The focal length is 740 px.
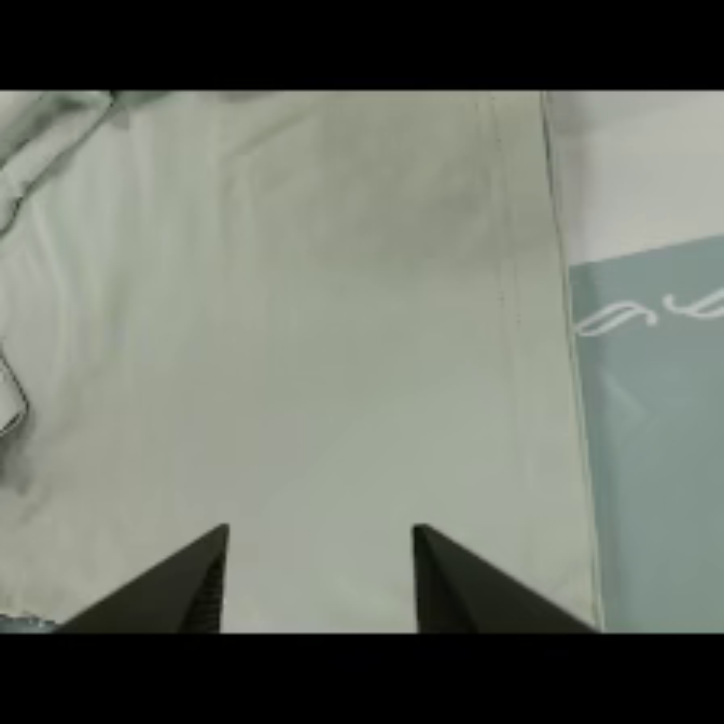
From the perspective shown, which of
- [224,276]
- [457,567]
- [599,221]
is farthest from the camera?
[224,276]

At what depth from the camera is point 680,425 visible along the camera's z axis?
237mm

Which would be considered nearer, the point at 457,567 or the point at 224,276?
the point at 457,567

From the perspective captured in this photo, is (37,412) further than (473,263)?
Yes

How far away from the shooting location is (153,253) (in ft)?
1.166

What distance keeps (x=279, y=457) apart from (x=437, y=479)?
76mm

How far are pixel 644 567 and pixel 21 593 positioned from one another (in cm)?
33.8

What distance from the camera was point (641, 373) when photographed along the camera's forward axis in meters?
0.240

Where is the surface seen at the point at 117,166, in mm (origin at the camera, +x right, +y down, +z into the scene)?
(-95, -114, 357)

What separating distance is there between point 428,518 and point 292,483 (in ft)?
0.213

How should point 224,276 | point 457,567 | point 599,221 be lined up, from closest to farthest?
point 457,567, point 599,221, point 224,276

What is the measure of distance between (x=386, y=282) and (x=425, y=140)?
5.4 centimetres

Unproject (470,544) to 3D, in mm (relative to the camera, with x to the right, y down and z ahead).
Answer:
(61, 56, 289)

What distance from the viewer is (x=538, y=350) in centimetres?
25.8

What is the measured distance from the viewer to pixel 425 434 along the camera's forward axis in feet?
0.953

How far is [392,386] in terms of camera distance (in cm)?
29.4

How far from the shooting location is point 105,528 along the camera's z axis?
1.345 ft

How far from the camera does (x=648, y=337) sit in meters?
0.238

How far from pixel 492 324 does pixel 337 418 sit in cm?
7.9

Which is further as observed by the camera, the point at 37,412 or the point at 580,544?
the point at 37,412

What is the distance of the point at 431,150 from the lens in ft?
0.883

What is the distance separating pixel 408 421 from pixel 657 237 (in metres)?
0.110

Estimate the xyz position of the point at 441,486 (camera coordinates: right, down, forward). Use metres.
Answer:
(0.050, 0.033, 0.291)
